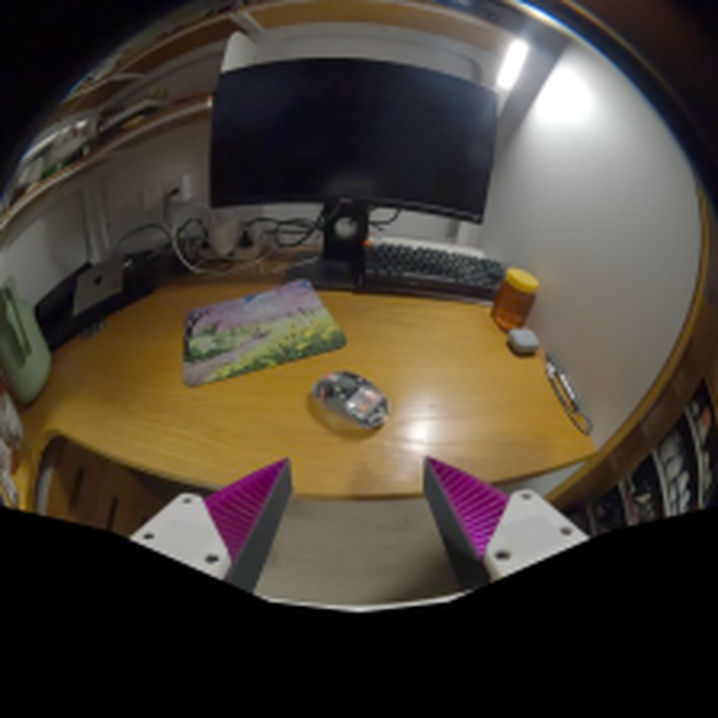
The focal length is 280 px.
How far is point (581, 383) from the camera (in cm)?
37.8
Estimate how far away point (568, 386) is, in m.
0.402
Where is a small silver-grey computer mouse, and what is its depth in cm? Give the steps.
Pixel: (350, 395)
Edge pixels: (321, 379), (386, 415)
Size in the image = √((386 - 321)² + (415 - 379)²) = 74 px
Real size ≈ 9.2 cm
Depth = focal length × real size / size in the image = 280 × 9.2 / 74 = 34.8 cm
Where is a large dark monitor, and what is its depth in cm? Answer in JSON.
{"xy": [350, 136], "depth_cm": 38.7}
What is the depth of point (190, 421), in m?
0.308
